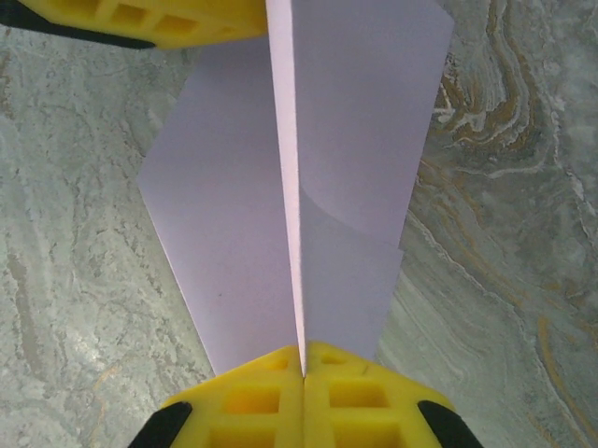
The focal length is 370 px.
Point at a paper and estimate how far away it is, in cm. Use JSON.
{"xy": [278, 224], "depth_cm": 11.8}
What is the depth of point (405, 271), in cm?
12.2
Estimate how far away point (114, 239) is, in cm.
13.2
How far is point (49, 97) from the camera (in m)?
0.15
